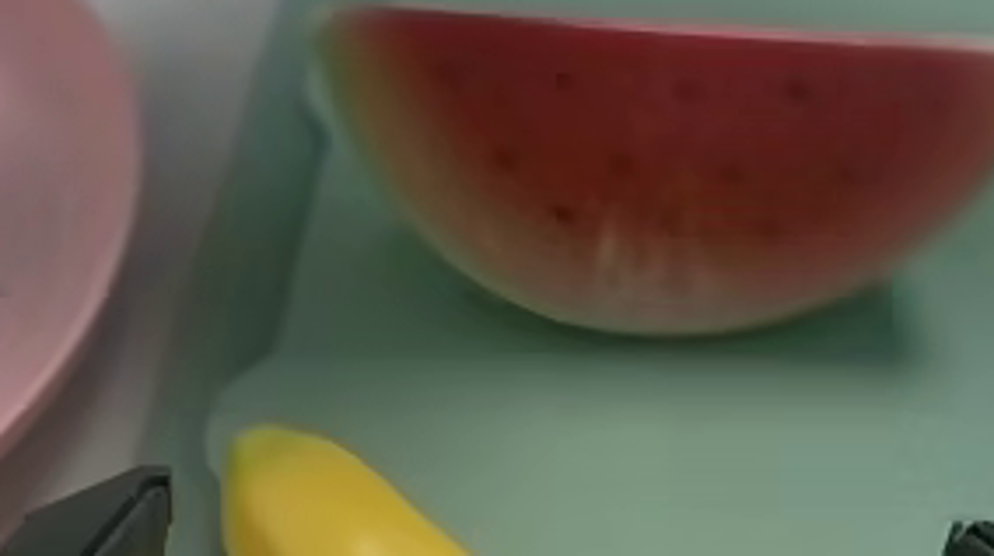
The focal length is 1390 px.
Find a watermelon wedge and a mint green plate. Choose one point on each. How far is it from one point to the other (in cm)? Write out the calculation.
Watermelon wedge: pixel (628, 176), depth ~ 25.7 cm
Mint green plate: pixel (729, 508), depth ~ 26.8 cm
Difference across the image ~ 6.5 cm
Depth difference = 26.8 - 25.7 = 1.1 cm
Straight-line distance = sqrt(difference across the image**2 + depth difference**2) = sqrt(6.5**2 + 1.1**2) = 6.6 cm
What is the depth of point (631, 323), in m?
0.28
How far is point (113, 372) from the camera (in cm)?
29.2
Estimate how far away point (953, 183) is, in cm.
25.4
